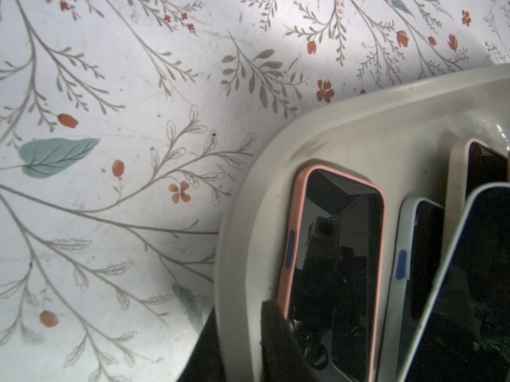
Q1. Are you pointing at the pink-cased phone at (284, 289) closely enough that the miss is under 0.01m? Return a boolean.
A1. false

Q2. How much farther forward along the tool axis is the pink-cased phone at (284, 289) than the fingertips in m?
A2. 0.022m

